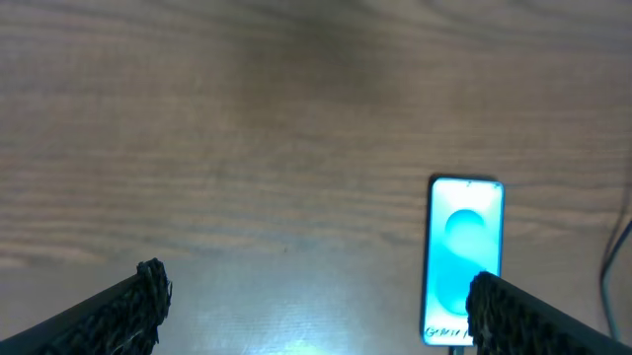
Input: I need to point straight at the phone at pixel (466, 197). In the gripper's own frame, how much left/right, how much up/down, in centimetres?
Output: The gripper should go 14.2 centimetres to the right and 7.9 centimetres down.
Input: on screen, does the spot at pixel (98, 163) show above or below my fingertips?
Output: The spot at pixel (98, 163) appears above the fingertips in the 2D image.
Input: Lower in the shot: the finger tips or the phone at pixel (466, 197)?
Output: The finger tips are lower in the shot.
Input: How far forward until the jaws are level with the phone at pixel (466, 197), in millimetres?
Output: It's 196 millimetres.
